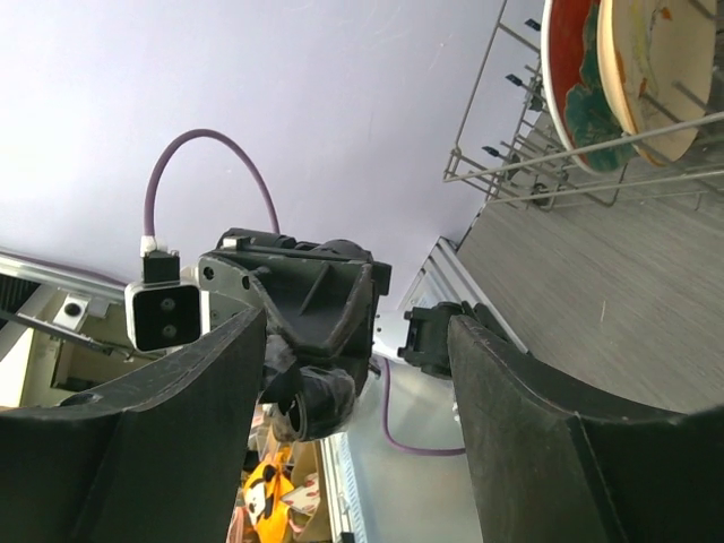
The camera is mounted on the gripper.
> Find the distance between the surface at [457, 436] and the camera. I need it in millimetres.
640 millimetres
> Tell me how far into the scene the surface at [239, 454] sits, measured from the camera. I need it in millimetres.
119 millimetres
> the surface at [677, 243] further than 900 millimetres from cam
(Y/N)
N
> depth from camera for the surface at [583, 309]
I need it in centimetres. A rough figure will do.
51 centimetres
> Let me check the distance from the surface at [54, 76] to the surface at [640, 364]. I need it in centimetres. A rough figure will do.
81 centimetres
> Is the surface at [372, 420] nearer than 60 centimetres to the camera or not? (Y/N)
N
